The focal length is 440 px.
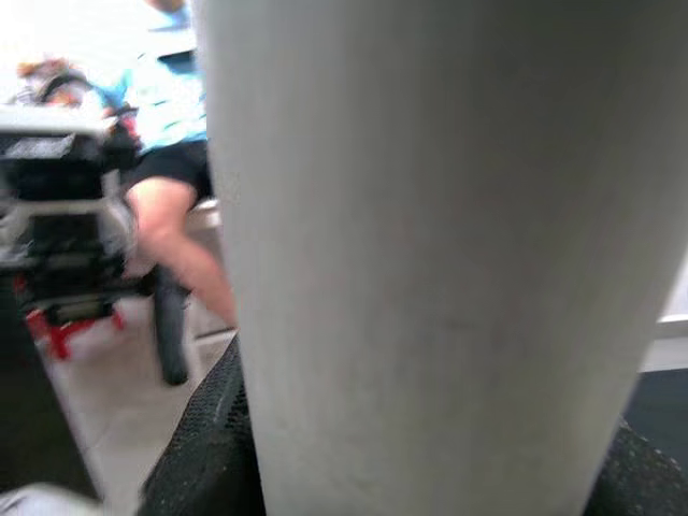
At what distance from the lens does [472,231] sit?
0.044 m

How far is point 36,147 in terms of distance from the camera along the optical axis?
20.6 cm

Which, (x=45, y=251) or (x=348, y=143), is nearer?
(x=348, y=143)

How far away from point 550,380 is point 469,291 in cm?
1.6

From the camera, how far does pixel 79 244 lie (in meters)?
0.231

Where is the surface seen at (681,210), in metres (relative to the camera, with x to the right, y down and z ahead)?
(0.036, -0.005, 0.046)

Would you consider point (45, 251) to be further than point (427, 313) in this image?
Yes

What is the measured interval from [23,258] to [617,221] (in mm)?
267

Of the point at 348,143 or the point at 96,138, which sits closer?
the point at 348,143

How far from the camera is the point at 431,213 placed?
0.144 ft

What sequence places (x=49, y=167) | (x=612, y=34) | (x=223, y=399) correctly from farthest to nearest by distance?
(x=49, y=167) → (x=223, y=399) → (x=612, y=34)

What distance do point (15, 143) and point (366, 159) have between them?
22.9 cm

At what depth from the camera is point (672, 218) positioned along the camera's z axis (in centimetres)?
4.6

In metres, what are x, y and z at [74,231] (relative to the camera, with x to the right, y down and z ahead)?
(-0.143, -0.011, 0.230)

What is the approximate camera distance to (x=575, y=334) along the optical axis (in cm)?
4.9

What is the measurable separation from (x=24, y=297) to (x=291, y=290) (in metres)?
0.241

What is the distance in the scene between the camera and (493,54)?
38 mm

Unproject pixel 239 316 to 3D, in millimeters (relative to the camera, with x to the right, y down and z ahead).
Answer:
(-15, 9, 62)

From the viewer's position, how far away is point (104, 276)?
0.242 m

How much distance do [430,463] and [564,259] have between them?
3.1 cm

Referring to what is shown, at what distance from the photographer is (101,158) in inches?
8.58

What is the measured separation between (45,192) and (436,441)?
0.237 m

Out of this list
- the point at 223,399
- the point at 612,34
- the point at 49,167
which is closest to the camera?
the point at 612,34
